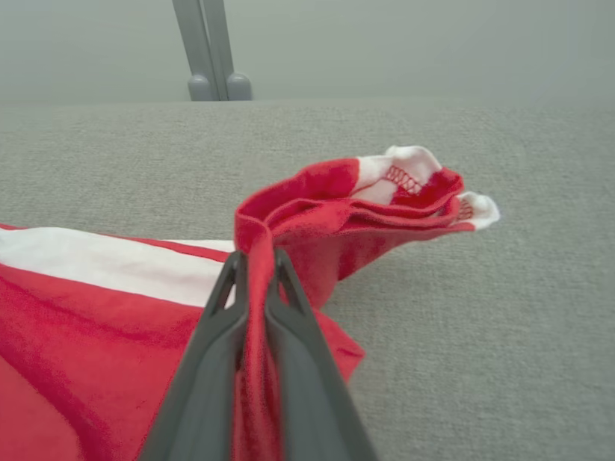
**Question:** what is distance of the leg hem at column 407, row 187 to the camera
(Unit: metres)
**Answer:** 0.135

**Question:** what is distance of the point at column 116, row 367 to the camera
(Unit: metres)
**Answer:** 0.153

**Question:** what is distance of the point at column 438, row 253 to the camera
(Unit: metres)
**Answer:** 0.222

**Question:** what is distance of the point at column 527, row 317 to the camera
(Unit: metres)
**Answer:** 0.201

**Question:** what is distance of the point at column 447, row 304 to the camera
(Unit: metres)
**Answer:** 0.203

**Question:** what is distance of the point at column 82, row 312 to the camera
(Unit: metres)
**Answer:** 0.161

